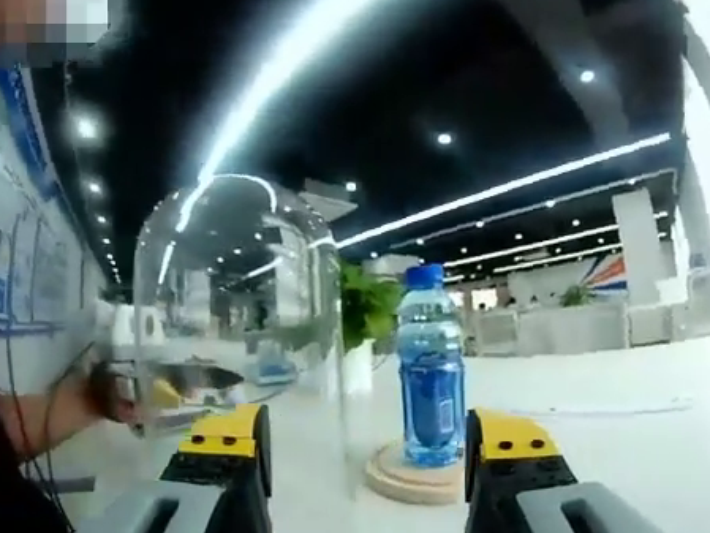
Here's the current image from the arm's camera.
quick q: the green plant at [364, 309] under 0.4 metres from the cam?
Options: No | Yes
No
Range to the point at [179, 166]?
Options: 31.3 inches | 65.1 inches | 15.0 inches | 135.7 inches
135.7 inches
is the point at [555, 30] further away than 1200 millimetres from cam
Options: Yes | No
Yes
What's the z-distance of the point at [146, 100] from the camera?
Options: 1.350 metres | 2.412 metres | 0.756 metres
2.412 metres
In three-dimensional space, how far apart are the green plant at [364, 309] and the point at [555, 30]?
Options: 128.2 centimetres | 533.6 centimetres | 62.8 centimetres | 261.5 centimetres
261.5 centimetres
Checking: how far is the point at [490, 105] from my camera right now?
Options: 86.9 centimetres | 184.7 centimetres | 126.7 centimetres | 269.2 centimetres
269.2 centimetres
